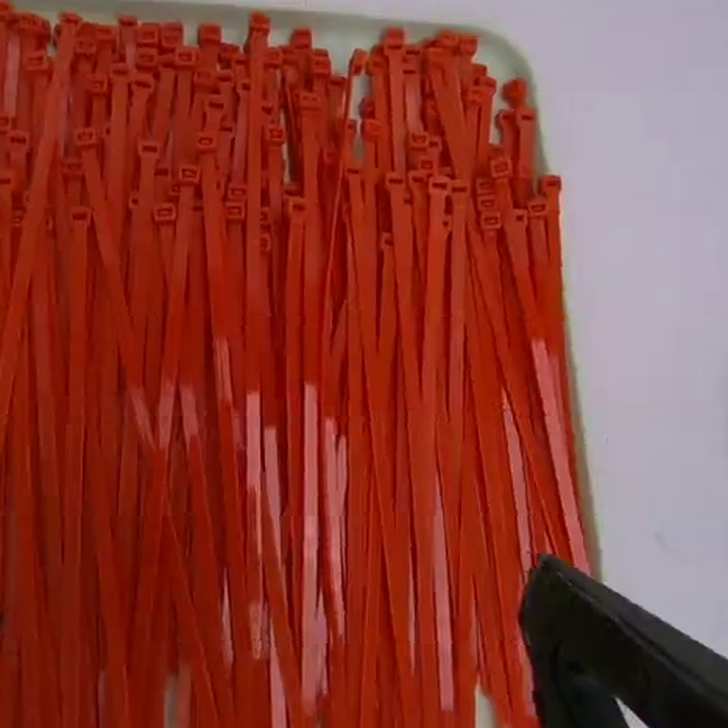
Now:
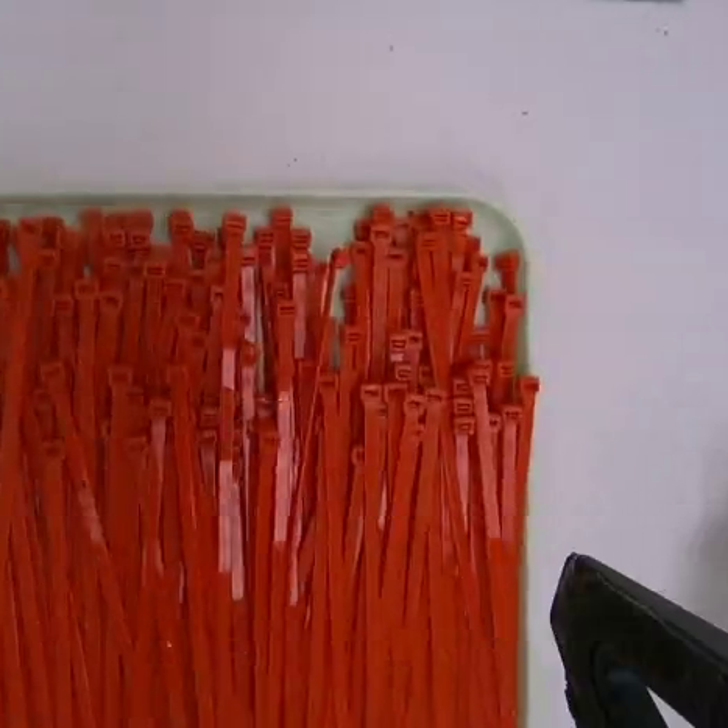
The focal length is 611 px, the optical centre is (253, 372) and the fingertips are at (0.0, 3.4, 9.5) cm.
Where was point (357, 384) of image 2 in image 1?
[381, 177]
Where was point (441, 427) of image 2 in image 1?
[468, 221]
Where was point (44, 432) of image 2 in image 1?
[72, 197]
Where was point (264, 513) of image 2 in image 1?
[293, 288]
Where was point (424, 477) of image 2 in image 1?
[456, 266]
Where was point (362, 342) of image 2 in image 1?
[383, 140]
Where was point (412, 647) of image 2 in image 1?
[459, 450]
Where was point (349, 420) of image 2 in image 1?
[375, 211]
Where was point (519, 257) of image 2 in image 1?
[526, 82]
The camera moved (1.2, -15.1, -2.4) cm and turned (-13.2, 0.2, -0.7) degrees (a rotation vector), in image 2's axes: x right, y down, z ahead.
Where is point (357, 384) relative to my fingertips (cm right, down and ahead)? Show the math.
Same point in image 1: (381, 177)
Lens distortion: small
Corrected for the turn = (381, 177) rotated by (13.2, -0.2, 0.7) degrees = (396, 8)
Parallax in y = 8 − 384 = -376 px
Pixels from centre = 8 − 372 = -364 px
Depth = (focal length × move down − pixels from centre × move ahead) / parallax = (611 × (-15.1) − (-364) × (-2.4)) / (-376) = (-9226.1 − 873.6) / (-376) = -10099.7 / (-376) = 26.9 cm
Right of the camera = (x − centre x) × depth / focal length = (357 − 253) × 26.9 / 611 = 4.6 cm
Down from the camera = (y − centre y) × depth / focal length = (384 − 372) × 26.9 / 611 = 0.5 cm
Offset = (right, down, depth) − fingertips = (4.6, 0.5, 26.9) − (0.0, 3.4, 9.5) = (4.6, -2.9, 17.4) cm
If I closed now, would that point be between the fingertips? no
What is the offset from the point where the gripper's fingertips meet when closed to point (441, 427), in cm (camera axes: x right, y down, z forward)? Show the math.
Same point in image 1: (468, 221)
Lens distortion: small
Corrected for the turn = (468, 221) rotated by (13.2, -0.2, 0.7) degrees = (488, 63)
Parallax in y = 63 − 427 = -364 px
Pixels from centre = 63 − 372 = -309 px
Depth = (focal length × move down − pixels from centre × move ahead) / parallax = (611 × (-15.1) − (-309) × (-2.4)) / (-364) = (-9226.1 − 741.6) / (-364) = -9967.7 / (-364) = 27.4 cm
Right of the camera = (x − centre x) × depth / focal length = (441 − 253) × 27.4 / 611 = 8.4 cm
Down from the camera = (y − centre y) × depth / focal length = (427 − 372) × 27.4 / 611 = 2.5 cm
Offset = (right, down, depth) − fingertips = (8.4, 2.5, 27.4) − (0.0, 3.4, 9.5) = (8.4, -0.9, 17.9) cm
If I closed now, would that point be between the fingertips? no
